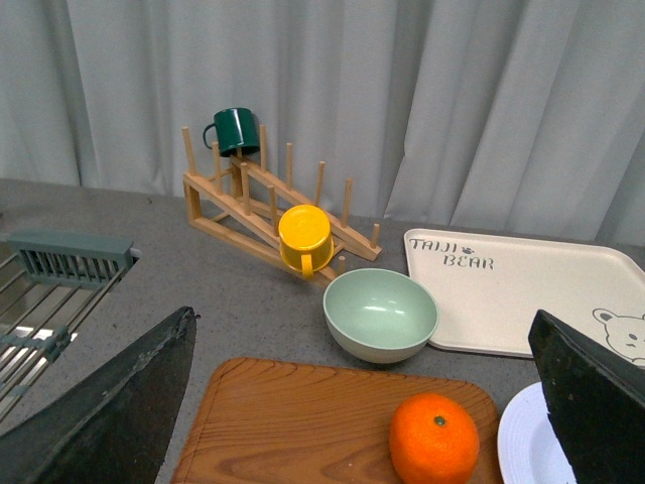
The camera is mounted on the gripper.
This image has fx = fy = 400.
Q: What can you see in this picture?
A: A grey tabletop holds an orange on a brown wooden board, a pale green bowl, a white plate, a cream tray with a bear drawing, a wooden rack with a green mug and a yellow mug, and part of a grey rack, with grey curtains behind.
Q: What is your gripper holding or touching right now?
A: My gripper doesn't appear to be holding anything.
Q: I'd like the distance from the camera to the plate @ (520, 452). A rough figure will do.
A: 37 cm
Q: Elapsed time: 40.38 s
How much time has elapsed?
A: 40.38 s
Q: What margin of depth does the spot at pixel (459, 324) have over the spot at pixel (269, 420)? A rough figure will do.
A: 14 cm
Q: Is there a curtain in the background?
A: Yes, a grey curtain hangs in the background.
